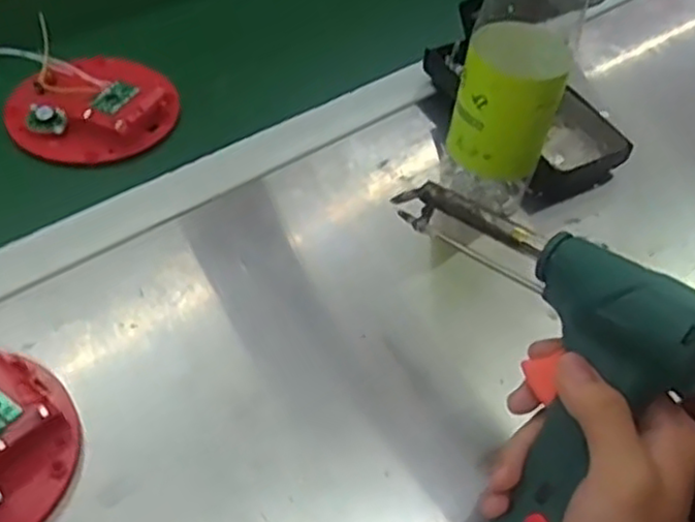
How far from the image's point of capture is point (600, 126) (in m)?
0.560

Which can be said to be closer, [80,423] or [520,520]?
[520,520]

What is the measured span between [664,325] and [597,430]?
53mm

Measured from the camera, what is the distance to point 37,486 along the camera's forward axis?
34.2 centimetres

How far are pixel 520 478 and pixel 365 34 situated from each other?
0.344m

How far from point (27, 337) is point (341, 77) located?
0.969 feet

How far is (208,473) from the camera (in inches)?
14.10

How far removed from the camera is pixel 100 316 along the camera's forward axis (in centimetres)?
42.4

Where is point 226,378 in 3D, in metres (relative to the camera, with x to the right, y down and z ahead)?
(-0.068, 0.066, 0.400)

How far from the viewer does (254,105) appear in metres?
0.591

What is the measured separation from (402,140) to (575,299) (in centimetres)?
26.1

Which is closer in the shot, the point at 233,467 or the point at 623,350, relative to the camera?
the point at 623,350

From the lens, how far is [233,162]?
0.532 metres

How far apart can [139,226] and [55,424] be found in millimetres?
161

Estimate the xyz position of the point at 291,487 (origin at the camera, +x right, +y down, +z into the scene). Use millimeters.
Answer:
(-28, 115, 358)

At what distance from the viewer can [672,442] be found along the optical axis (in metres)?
0.312

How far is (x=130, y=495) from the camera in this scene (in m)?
0.347

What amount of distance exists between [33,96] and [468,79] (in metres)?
0.321

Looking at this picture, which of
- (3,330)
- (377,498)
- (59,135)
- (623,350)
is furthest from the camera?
(59,135)

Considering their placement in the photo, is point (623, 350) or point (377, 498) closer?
point (623, 350)

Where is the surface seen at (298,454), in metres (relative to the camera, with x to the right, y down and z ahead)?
(-0.025, 0.102, 0.372)

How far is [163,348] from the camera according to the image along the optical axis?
40.8 cm

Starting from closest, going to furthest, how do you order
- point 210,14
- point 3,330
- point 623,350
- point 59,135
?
point 623,350 < point 3,330 < point 59,135 < point 210,14
